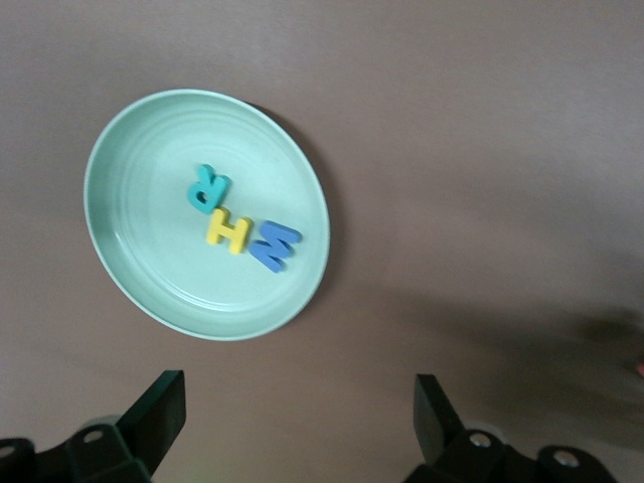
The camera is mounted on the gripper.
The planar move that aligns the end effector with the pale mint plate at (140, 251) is 15.1 cm left and 4.2 cm up.
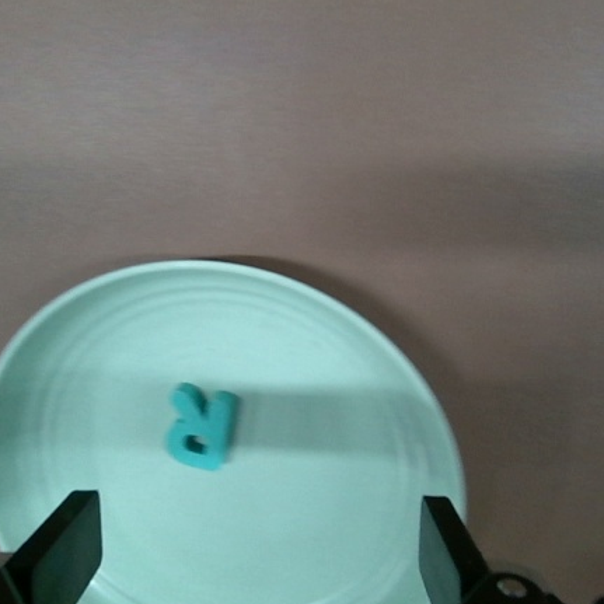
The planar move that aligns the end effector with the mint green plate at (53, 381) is 9.3 cm left and 2.9 cm up.
